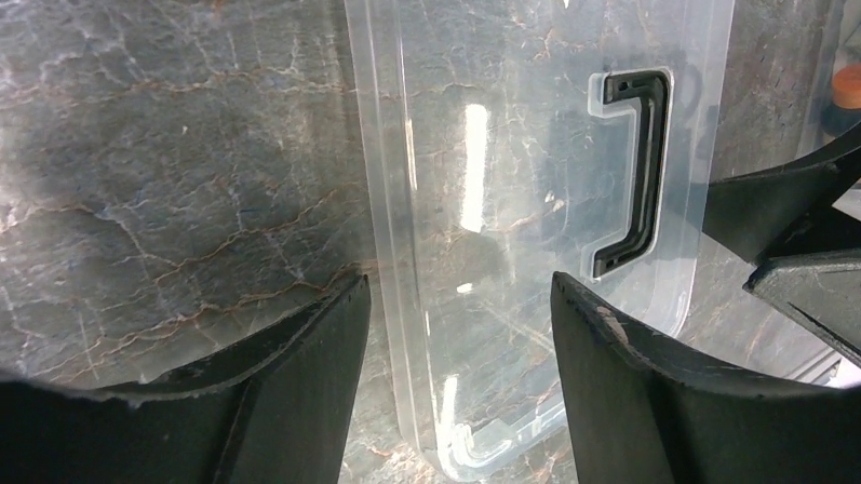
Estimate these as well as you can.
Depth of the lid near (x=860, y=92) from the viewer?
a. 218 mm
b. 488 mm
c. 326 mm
c
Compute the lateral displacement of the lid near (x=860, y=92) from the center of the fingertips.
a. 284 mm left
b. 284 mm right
b
